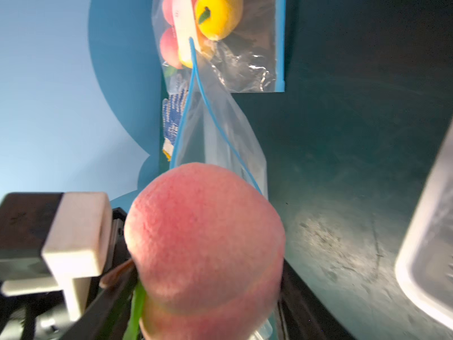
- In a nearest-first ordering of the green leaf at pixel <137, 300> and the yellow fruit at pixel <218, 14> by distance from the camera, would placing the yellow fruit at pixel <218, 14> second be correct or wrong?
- Correct
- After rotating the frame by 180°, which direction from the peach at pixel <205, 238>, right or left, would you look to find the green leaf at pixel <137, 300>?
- Right
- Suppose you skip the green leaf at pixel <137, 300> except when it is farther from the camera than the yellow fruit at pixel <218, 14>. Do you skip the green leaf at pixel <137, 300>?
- Yes
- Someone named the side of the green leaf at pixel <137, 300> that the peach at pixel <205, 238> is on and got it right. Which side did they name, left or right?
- Right
